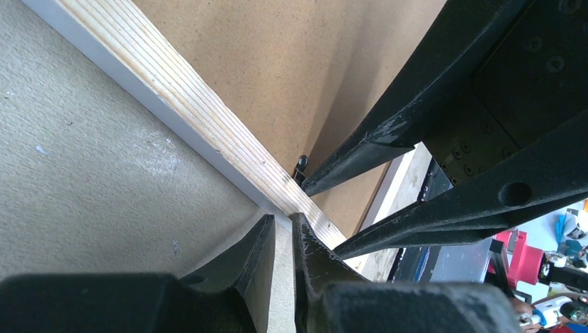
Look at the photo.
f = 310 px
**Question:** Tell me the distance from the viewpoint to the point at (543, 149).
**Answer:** Roughly 9.3cm.

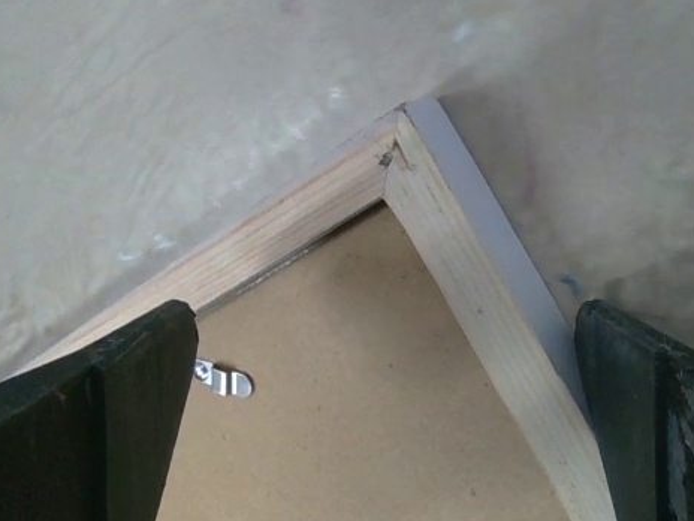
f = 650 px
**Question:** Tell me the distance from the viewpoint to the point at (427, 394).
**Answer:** Roughly 17.0cm.

